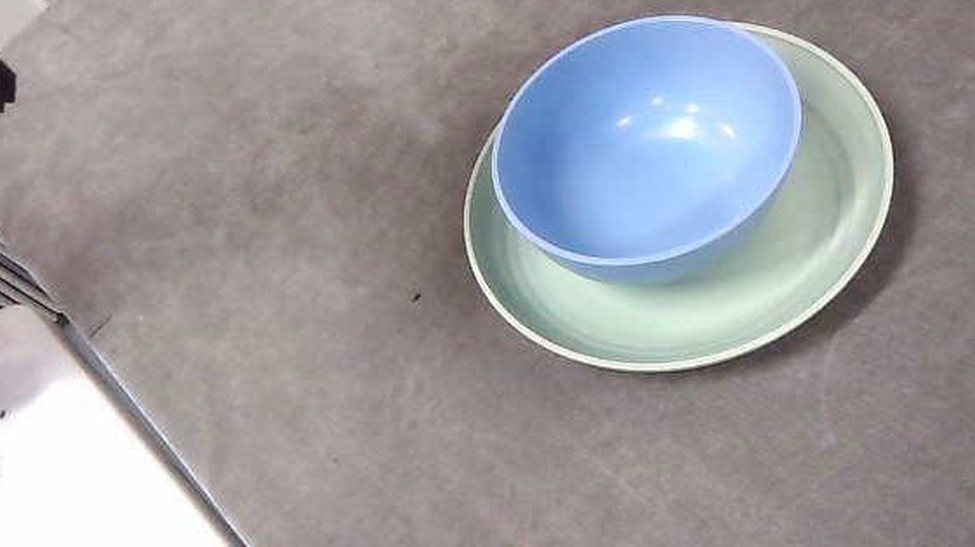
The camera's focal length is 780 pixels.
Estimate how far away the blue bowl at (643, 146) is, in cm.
36.6
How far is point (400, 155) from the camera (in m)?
0.467
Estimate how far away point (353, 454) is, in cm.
39.4
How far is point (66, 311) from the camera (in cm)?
49.7
